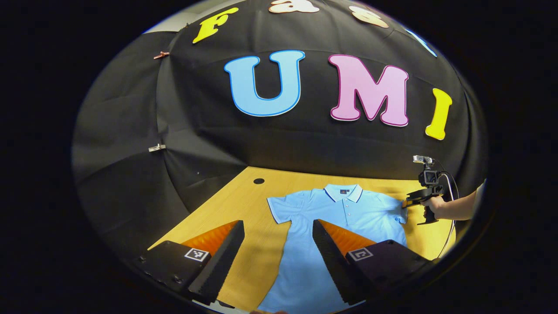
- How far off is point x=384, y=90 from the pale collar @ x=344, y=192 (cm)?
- 52.0 centimetres.
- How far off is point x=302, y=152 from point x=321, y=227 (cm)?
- 51.6 centimetres.
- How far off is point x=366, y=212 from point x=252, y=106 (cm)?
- 65.6 centimetres.
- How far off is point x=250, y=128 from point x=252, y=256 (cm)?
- 56.6 centimetres.
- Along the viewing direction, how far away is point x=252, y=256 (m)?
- 0.289 metres.
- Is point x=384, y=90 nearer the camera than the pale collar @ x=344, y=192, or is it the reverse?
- Point x=384, y=90.
